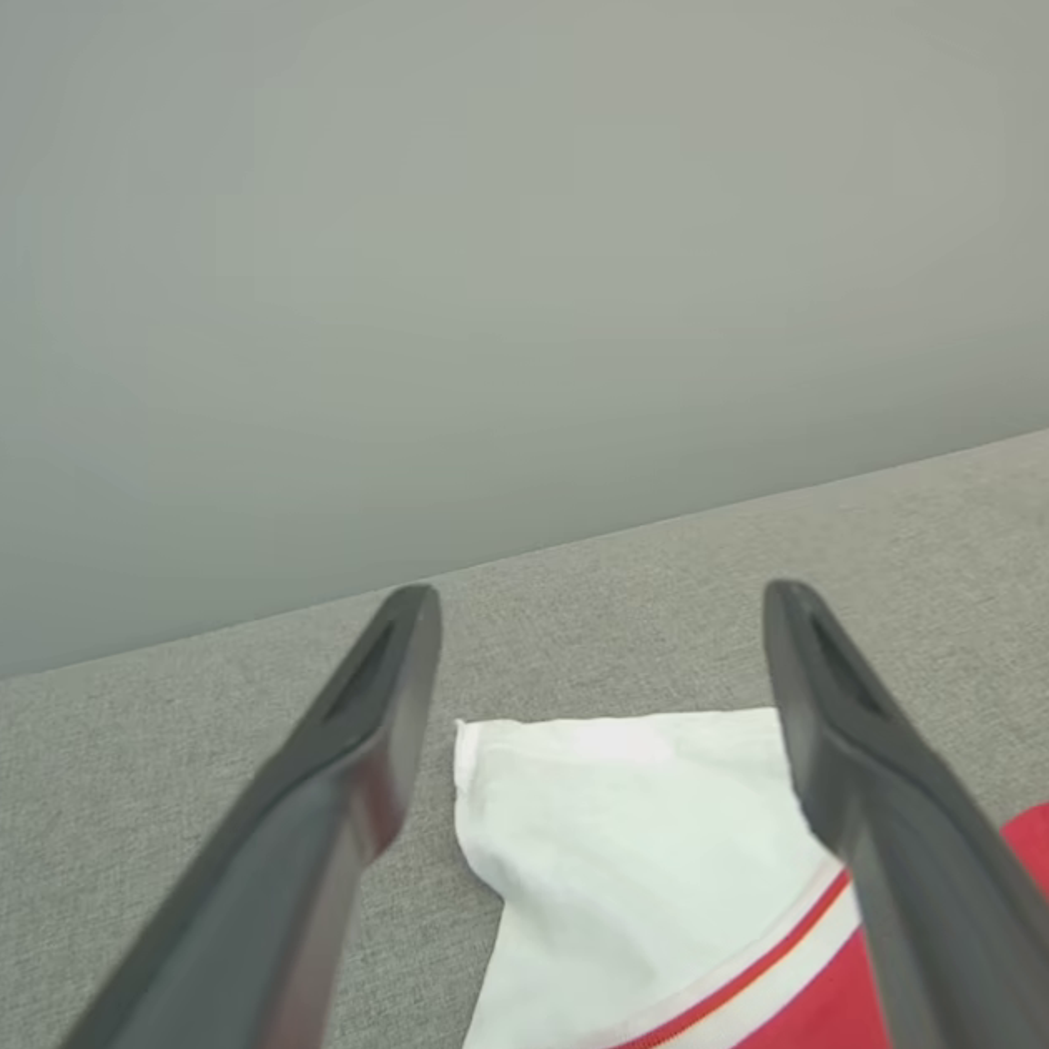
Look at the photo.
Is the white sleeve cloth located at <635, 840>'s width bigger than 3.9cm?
yes
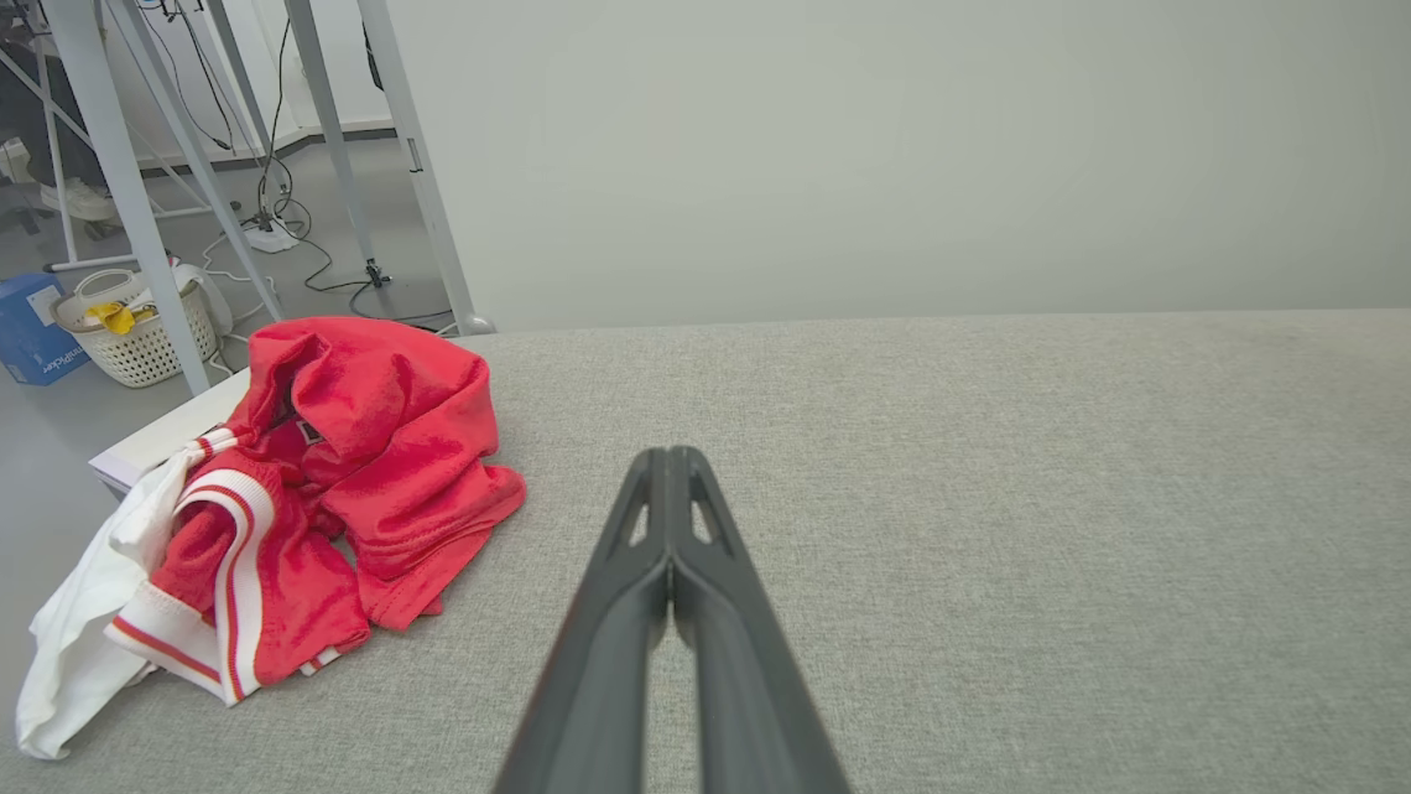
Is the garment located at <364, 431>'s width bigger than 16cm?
no
